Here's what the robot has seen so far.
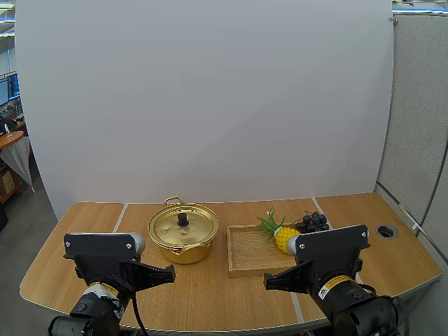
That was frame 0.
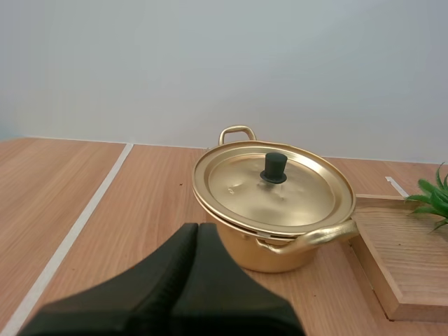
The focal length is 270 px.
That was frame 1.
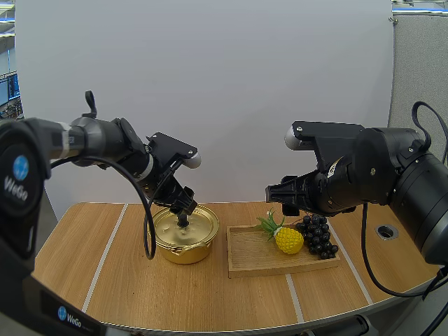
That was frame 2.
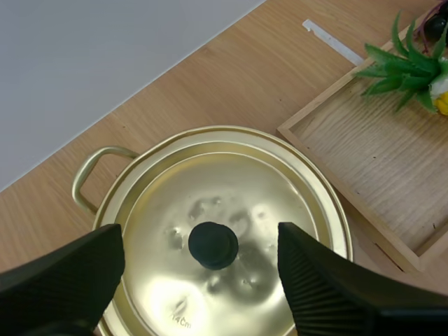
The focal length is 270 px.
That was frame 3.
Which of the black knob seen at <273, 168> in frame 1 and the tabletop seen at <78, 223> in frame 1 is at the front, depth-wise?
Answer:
The black knob.
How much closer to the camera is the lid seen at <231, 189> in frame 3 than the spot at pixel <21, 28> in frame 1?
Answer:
20.4 cm.
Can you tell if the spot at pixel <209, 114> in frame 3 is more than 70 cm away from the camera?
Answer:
No.
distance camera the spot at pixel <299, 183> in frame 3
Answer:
18.6 cm.
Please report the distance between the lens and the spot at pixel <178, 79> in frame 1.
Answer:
43.1 cm.
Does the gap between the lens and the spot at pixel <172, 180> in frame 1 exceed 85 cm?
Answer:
No.
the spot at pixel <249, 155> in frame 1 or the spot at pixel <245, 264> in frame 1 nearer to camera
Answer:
The spot at pixel <245, 264> in frame 1.
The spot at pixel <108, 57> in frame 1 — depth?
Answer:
41.3 cm.
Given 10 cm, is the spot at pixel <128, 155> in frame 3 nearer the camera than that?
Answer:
No.
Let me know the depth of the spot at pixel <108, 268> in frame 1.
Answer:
26.5 cm.
